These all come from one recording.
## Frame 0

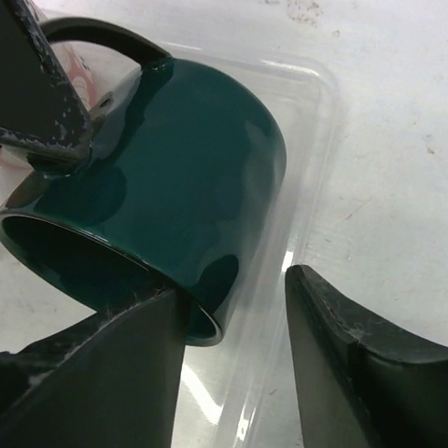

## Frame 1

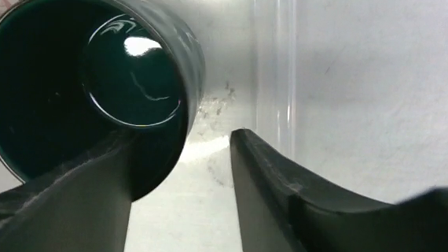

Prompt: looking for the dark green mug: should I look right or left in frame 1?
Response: left

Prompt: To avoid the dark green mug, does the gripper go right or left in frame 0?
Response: right

